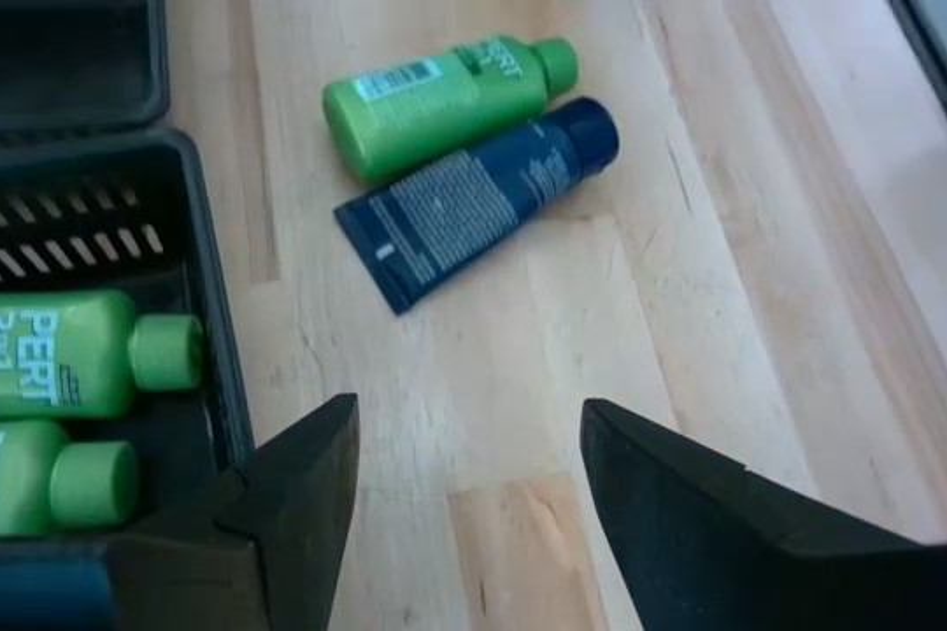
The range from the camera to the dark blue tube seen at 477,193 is 0.206 metres.
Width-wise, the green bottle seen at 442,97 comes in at 0.034 metres.
